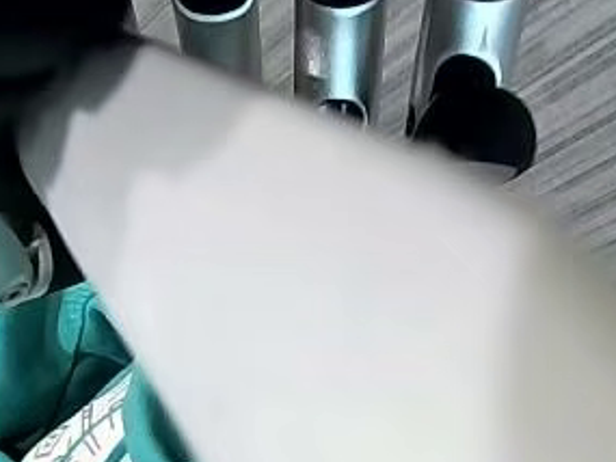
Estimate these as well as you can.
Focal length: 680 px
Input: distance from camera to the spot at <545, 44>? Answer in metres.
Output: The depth is 0.801 m.
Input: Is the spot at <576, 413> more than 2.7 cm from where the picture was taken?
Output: Yes.
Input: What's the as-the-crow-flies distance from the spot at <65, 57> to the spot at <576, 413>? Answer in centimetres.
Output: It's about 5.2 cm.
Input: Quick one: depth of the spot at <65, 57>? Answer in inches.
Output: About 2.5 in.
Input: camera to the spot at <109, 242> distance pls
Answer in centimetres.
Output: 6.3 cm.
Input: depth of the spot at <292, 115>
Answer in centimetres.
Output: 5.6 cm from the camera.
